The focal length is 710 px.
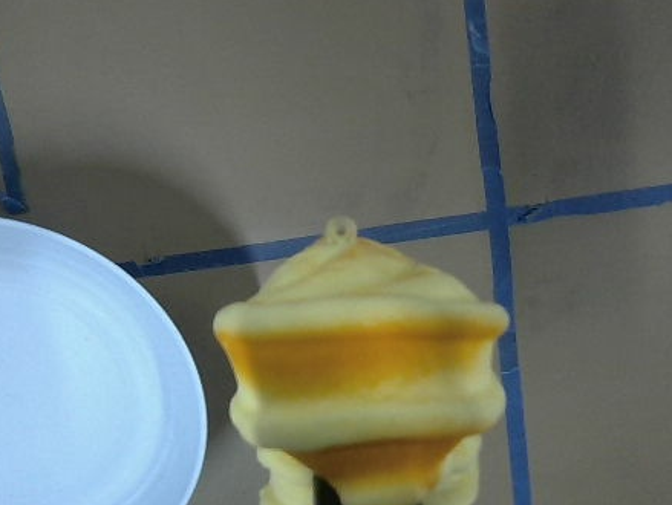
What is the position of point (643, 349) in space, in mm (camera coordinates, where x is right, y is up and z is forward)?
(166, -52, 385)

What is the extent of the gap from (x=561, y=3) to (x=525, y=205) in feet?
0.327

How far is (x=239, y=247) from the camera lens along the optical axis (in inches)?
14.65

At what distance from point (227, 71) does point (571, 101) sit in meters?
0.173

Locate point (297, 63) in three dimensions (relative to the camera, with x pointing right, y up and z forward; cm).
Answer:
(-1.9, 9.4, 35.2)

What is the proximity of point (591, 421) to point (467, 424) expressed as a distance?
289 millimetres

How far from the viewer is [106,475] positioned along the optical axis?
0.399 m

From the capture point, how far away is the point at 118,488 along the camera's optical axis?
39.8 cm

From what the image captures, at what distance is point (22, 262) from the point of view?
371mm

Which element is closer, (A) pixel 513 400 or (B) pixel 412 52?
(B) pixel 412 52

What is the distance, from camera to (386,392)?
0.136m

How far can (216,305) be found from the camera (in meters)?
0.379

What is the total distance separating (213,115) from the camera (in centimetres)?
35.7

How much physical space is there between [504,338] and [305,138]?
0.495 ft

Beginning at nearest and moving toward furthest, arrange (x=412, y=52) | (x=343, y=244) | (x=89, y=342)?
1. (x=343, y=244)
2. (x=412, y=52)
3. (x=89, y=342)

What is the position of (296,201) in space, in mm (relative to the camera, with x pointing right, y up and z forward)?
(-21, 27, 367)

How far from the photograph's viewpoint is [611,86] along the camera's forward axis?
0.355 m

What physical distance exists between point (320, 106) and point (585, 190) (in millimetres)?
142

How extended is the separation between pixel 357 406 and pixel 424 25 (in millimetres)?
259

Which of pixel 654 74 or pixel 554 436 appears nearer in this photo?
pixel 654 74

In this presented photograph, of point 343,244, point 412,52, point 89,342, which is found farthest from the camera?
point 89,342

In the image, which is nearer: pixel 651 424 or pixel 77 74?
pixel 77 74

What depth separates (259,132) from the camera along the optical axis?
1.179 feet
